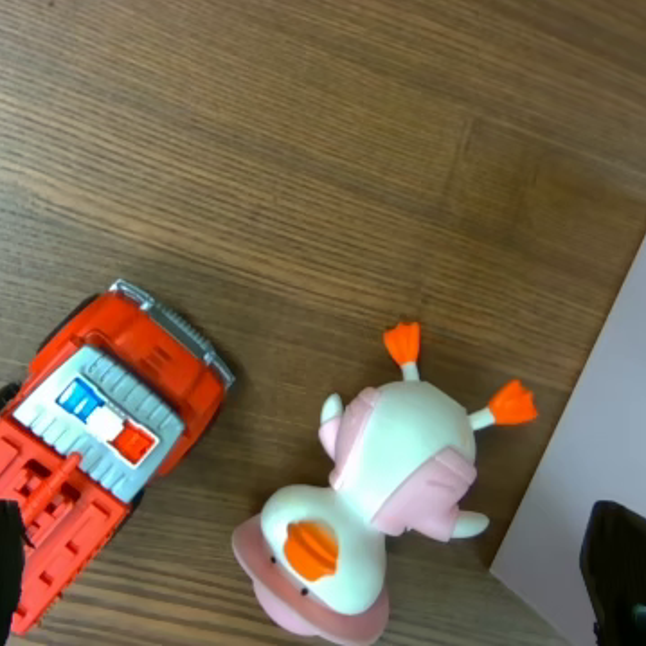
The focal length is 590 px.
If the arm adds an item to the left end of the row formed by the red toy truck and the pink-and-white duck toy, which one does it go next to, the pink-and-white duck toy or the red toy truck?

the red toy truck

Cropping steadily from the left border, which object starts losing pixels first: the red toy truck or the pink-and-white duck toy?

the red toy truck

